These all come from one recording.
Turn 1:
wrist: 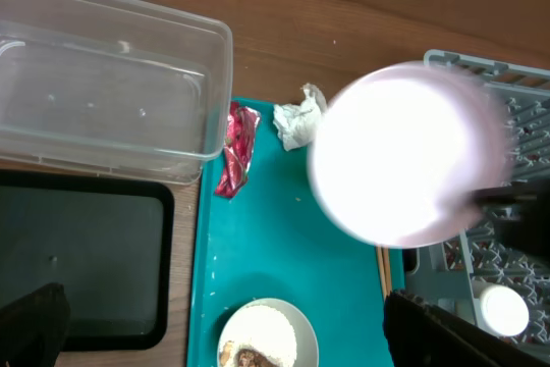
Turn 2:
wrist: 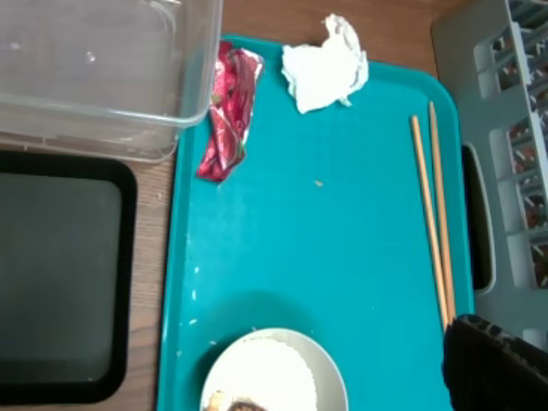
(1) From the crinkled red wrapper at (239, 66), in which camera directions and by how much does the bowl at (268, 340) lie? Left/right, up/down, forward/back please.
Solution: right: 23 mm, down: 243 mm, back: 55 mm
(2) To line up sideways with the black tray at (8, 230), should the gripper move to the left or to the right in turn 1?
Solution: left
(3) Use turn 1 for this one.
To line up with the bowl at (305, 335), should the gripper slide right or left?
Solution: right
